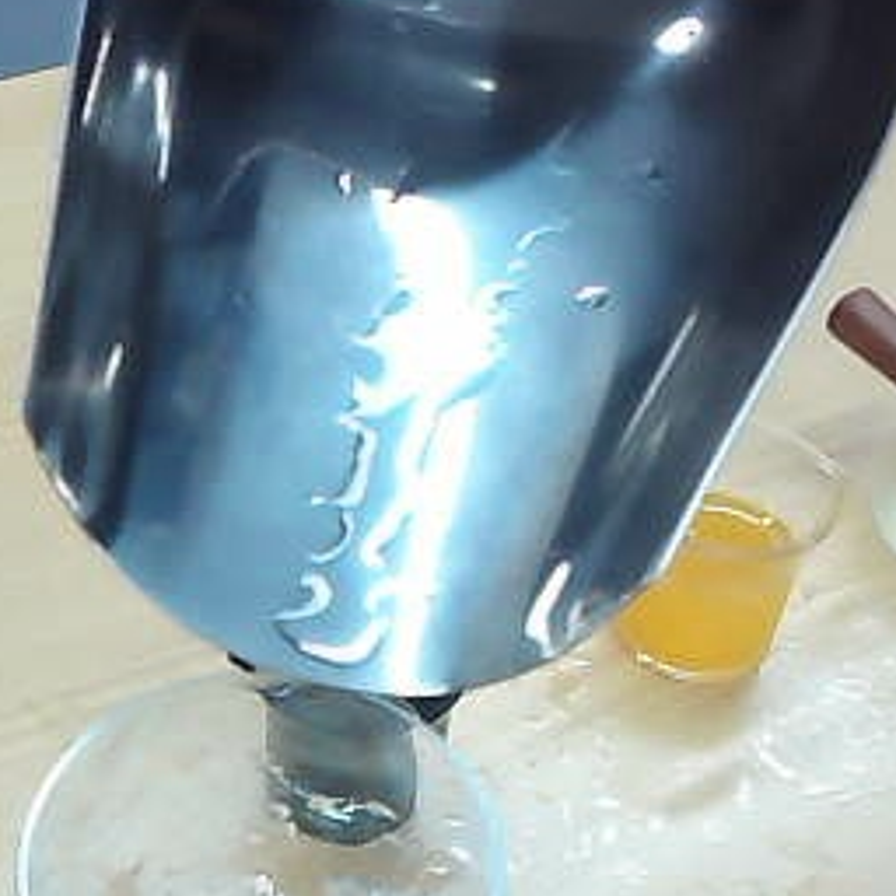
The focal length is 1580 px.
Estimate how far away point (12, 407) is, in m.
0.57
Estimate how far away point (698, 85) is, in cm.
22.0
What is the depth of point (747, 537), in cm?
48.5
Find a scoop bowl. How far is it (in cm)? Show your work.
Position in the image: (467, 204)
Edge pixels: (63, 159), (821, 270)
Size in the image = sqrt((821 - 63)**2 + (270 - 159)**2) = 766 px
Real size ~ 10.6 cm
Depth = focal length * real size / size in the image = 1580 * 10.6 / 766 = 21.9 cm
